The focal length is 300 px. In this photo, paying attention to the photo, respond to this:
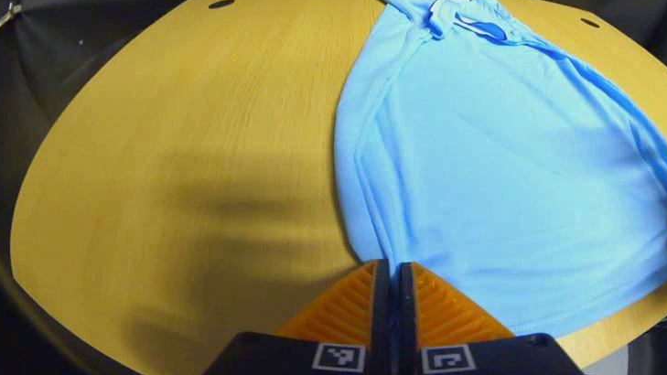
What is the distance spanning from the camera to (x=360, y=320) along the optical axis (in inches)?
3.92

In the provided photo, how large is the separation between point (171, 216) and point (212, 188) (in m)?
0.037

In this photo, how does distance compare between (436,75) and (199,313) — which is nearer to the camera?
(199,313)

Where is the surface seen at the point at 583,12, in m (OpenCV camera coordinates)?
(0.621, -0.499, 0.420)

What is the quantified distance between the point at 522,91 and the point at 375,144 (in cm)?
16.1

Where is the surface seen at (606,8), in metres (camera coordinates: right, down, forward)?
(0.725, -0.541, 0.393)

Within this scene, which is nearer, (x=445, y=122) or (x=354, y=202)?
(x=354, y=202)

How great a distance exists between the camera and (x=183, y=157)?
0.202 m

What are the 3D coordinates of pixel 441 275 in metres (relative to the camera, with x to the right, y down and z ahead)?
(0.053, 0.055, 0.143)

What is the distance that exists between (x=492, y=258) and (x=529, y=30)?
374 millimetres

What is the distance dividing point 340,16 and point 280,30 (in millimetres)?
87

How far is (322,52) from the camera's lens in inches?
10.92

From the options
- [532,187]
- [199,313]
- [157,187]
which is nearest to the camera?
[199,313]

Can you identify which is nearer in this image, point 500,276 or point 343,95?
point 500,276

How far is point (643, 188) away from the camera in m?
0.143

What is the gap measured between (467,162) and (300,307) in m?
0.146

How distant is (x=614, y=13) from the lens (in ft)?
1.270

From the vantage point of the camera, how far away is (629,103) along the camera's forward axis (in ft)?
0.619

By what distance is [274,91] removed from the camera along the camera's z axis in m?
0.242

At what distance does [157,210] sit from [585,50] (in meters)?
0.569

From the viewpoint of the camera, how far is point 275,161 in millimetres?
194

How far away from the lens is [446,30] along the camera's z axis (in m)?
0.284

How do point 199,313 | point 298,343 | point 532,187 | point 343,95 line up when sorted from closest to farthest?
point 298,343 → point 199,313 → point 532,187 → point 343,95
